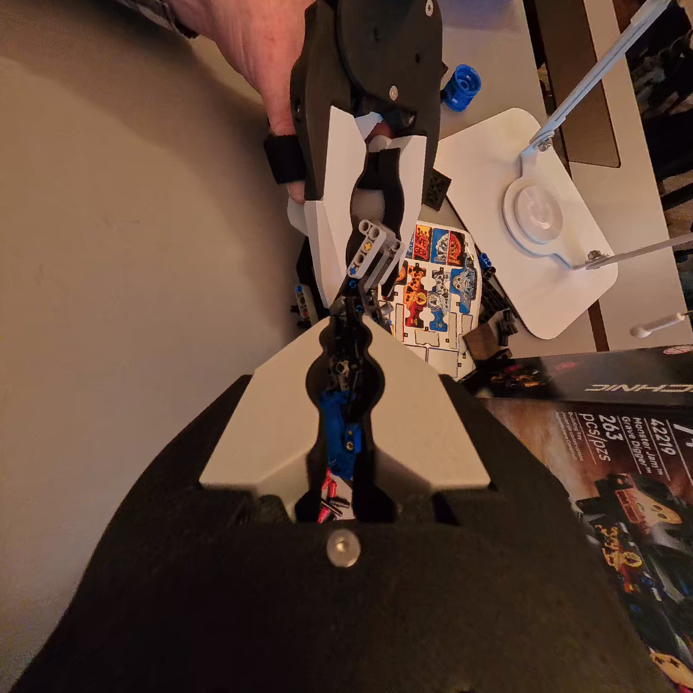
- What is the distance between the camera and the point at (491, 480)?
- 64 mm
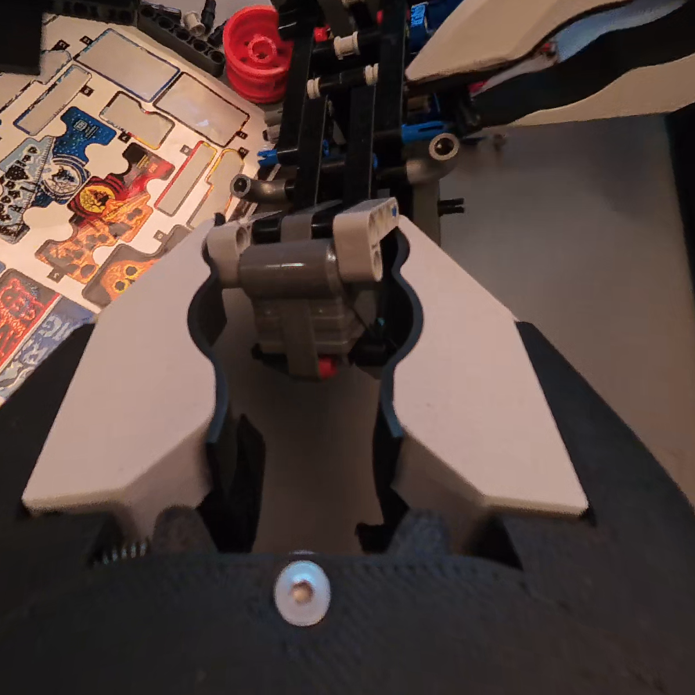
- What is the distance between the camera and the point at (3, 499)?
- 62 mm
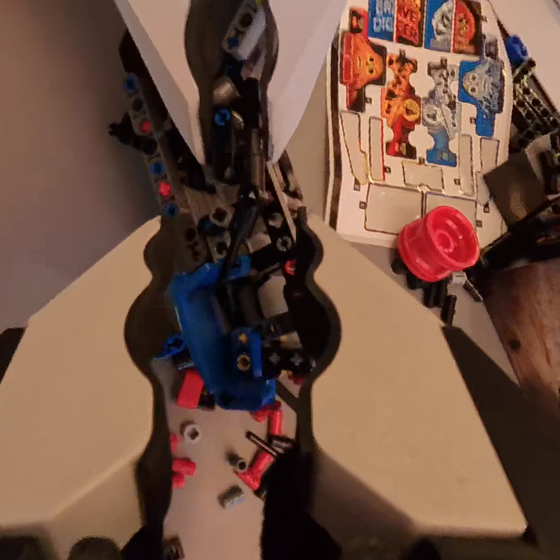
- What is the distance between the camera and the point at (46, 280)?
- 200 mm
